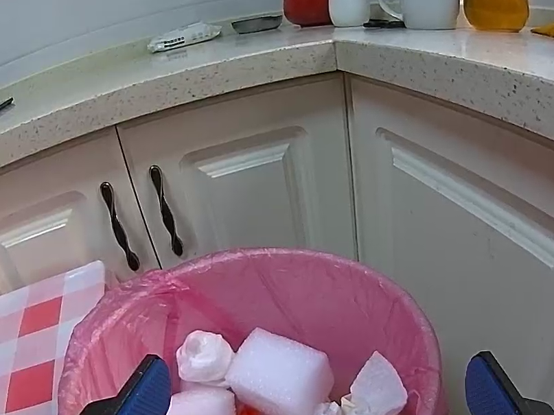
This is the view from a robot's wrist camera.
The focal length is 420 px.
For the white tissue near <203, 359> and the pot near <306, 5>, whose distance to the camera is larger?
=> The pot.
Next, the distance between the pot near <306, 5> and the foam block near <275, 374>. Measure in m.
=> Approximately 0.712 m.
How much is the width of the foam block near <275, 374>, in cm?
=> Approximately 7.8 cm.
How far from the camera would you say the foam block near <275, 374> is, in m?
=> Approximately 0.308 m.
